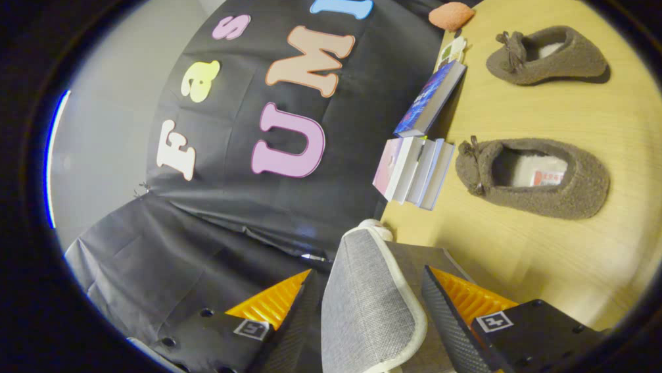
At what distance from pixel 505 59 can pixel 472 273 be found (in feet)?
1.29

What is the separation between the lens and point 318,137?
0.87m

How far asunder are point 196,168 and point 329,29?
965 millimetres

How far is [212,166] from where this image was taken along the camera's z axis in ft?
3.07

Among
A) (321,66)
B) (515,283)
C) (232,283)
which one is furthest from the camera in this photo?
(321,66)

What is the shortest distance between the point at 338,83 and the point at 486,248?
0.83 metres

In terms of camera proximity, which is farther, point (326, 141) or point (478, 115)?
point (326, 141)

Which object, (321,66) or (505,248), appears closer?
(505,248)

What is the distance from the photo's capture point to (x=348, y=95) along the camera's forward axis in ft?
2.63

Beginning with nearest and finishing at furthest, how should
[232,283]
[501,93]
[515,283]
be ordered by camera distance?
[515,283], [501,93], [232,283]

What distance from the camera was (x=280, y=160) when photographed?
914 mm

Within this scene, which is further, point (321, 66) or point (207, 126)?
point (207, 126)

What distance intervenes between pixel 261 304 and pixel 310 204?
865mm

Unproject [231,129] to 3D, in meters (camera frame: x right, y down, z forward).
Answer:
(-0.466, -0.288, 0.880)

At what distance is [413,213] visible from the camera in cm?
53.9

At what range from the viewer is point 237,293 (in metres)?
0.58

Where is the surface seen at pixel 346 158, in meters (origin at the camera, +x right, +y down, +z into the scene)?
(0.060, -0.134, 0.886)

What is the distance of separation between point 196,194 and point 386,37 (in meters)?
1.23

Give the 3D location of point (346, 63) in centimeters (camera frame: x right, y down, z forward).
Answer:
(4.0, -58.1, 75.5)

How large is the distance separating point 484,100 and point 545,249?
0.36 metres

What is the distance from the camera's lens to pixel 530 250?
0.15m

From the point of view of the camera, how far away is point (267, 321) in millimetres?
78

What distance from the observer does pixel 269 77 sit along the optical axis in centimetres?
79.1
